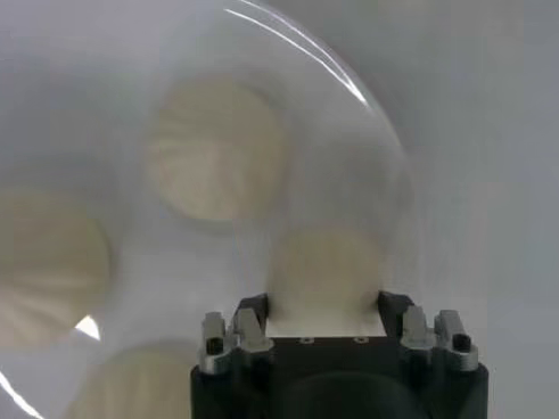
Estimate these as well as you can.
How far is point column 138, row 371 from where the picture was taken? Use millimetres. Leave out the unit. 226
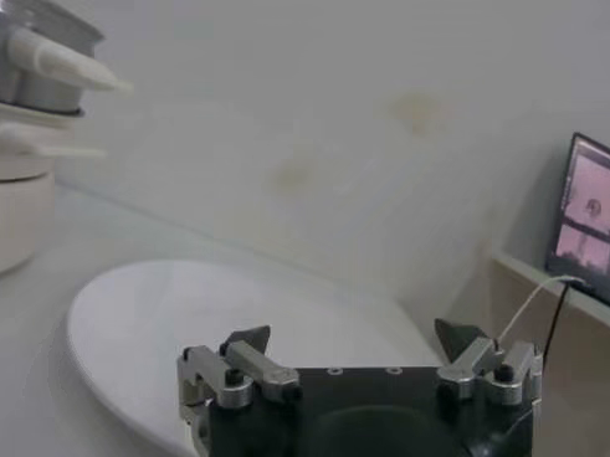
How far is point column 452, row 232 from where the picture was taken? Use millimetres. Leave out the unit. 746
